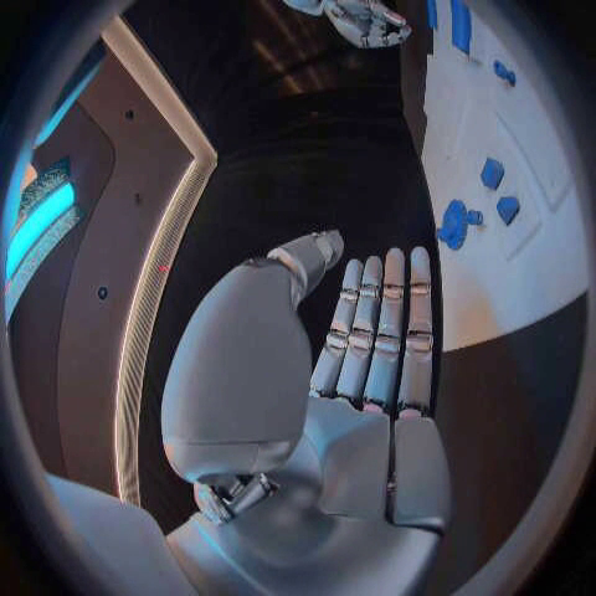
Estimate the camera's range to the curved pale strip at pixel (155, 286).
1) 1061mm
2) 2298mm
-> 1
From the camera's point of view, how much farther is the surface at (236, 164) than the surface at (420, 140)?
1) 1830mm
2) 924mm
-> 2
Depth comparison between the surface at (342, 154) and the surface at (447, 272): which is farther?
1) the surface at (342, 154)
2) the surface at (447, 272)
-> 1
In terms of distance to the camera, which is greater: the surface at (298, 132) or the surface at (343, 210)?
1) the surface at (298, 132)
2) the surface at (343, 210)
-> 1
